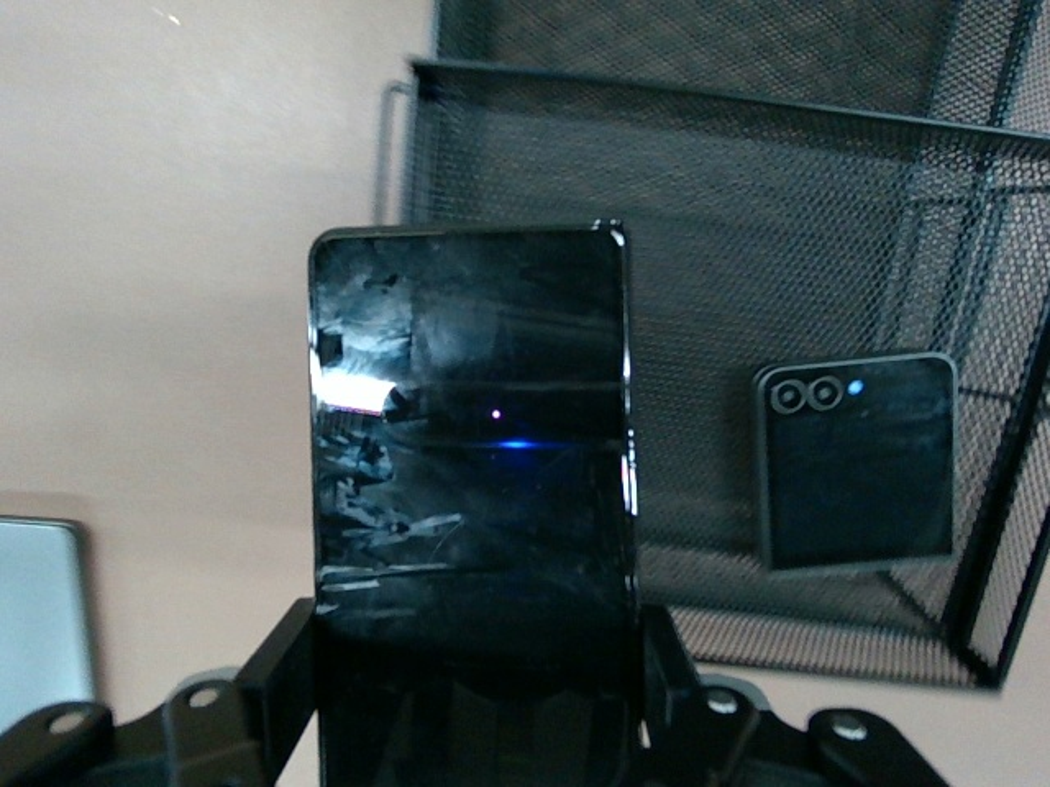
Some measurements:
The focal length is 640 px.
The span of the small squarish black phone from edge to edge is 73 mm.
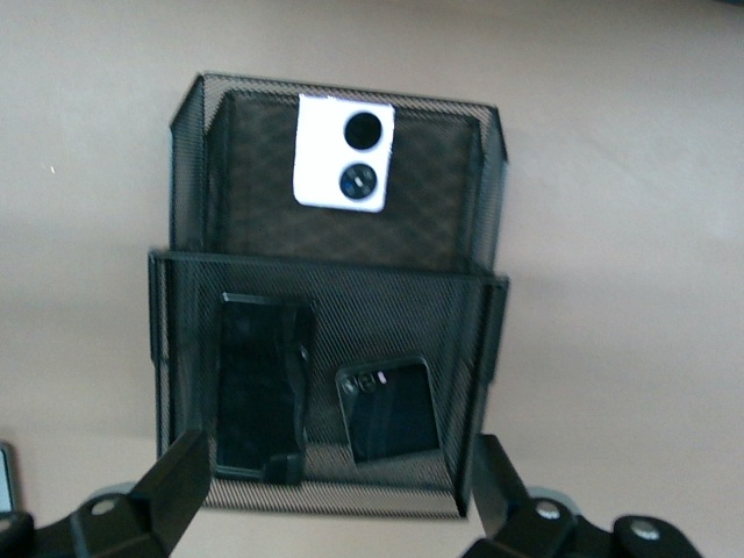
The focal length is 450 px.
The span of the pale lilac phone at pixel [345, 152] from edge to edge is 78 mm.
